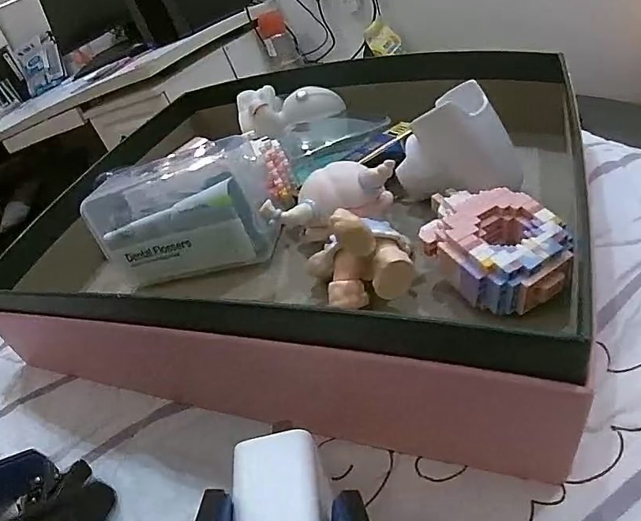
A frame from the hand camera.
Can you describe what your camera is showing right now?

An open pink box with a dark rim sits on a patterned white cloth, holding small figurines, a clear container of dental flossers, a white cup-like object and a ring made of toy bricks, with a white desk behind it.

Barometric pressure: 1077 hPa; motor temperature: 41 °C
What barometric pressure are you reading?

My barometric pressure reading is 1077 hPa.

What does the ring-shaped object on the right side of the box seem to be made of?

Small plastic building bricks

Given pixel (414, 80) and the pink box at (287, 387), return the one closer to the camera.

pink box at (287, 387)

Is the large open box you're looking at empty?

No, it has several items in it.

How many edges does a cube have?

A cube has 12 edges.

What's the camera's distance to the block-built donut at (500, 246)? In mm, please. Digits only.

170

